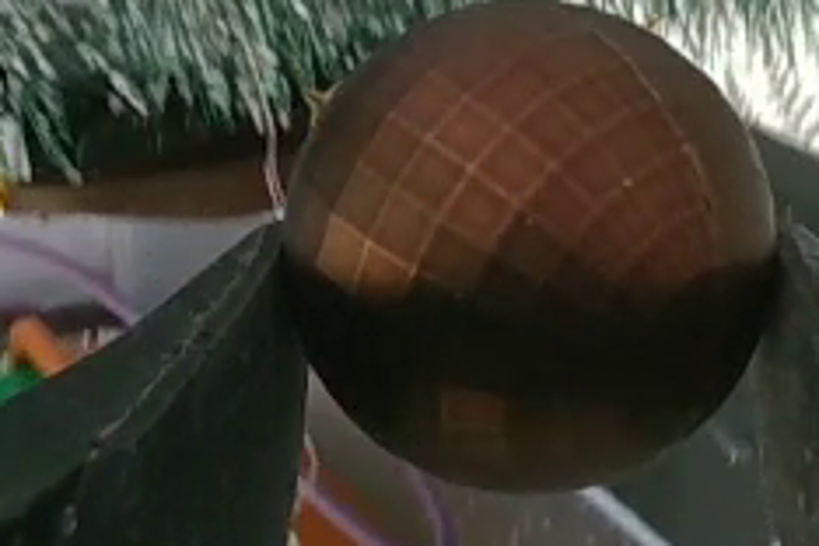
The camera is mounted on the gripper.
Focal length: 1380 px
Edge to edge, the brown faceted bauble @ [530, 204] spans 0.045 meters.
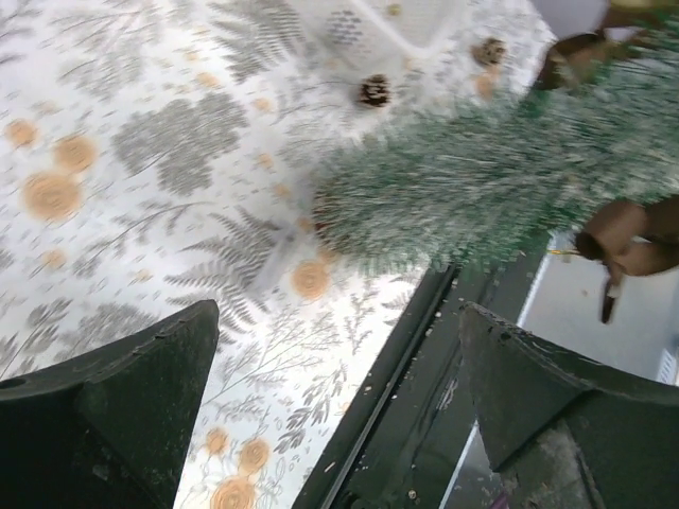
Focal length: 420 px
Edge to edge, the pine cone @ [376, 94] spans 0.034 meters.
